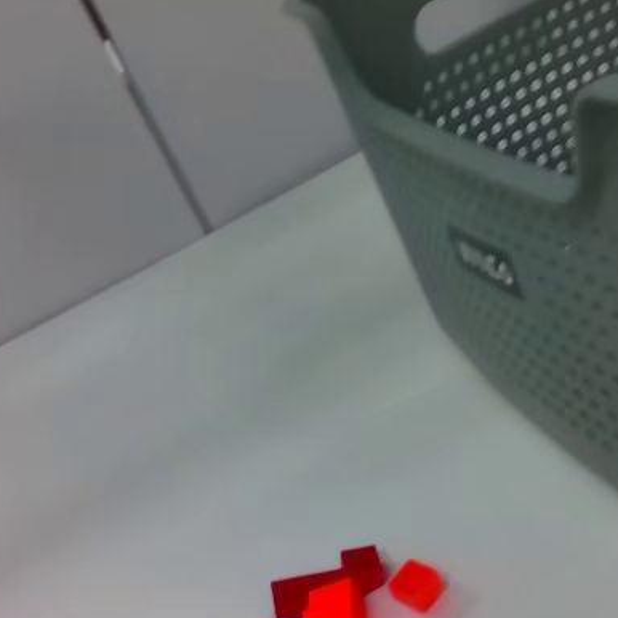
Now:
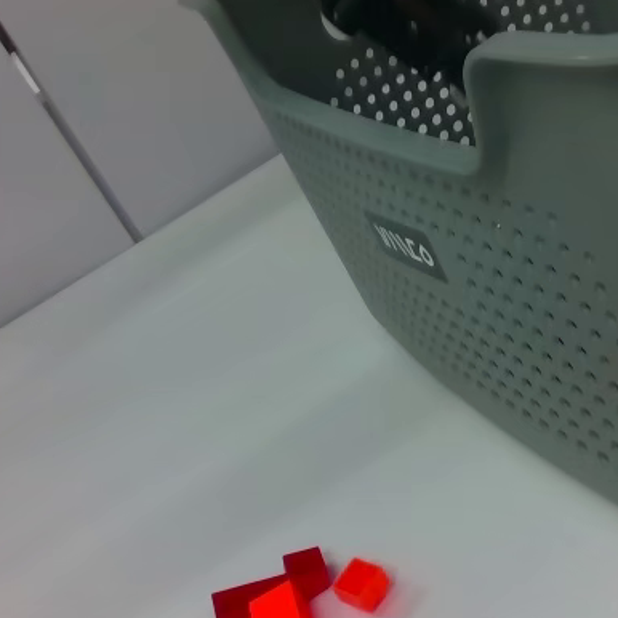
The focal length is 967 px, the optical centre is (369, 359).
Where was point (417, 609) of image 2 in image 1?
[468, 613]
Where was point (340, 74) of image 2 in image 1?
[428, 86]
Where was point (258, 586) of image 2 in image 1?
[316, 579]
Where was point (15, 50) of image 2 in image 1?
[109, 37]
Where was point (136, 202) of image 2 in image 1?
[212, 194]
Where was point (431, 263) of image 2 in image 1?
[510, 281]
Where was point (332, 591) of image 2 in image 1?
[386, 589]
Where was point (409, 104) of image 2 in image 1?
[491, 119]
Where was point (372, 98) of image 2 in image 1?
[456, 111]
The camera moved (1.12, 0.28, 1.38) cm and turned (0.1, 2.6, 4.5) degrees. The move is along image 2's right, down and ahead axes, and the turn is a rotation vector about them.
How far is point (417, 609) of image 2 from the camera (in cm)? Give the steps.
In image 1: (468, 613)
Lens distortion: small
Corrected for the turn = (468, 613) rotated by (-0.1, -2.6, -4.5) degrees = (444, 607)
Shift in x = 444 - 417 = 27 px
Pixels from centre = 444 - 369 = 75 px
Depth = (focal length · move right - pixels from centre · move ahead) / shift = (967 · 1.12 - 75 · 1.38) / 27 = (1083.04 - 103.5) / 27 = 979.54 / 27 = 36.3 cm
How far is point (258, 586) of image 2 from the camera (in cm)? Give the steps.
In image 1: (316, 579)
Lens distortion: small
Corrected for the turn = (316, 579) rotated by (-0.1, -2.6, -4.5) degrees = (289, 587)
Shift in x = 289 - 258 = 31 px
Pixels from centre = 289 - 369 = -80 px
Depth = (focal length · move right - pixels from centre · move ahead) / shift = (967 · 1.12 - (-80) · 1.38) / 31 = (1083.04 - (-110.4)) / 31 = 1193.44 / 31 = 38.5 cm
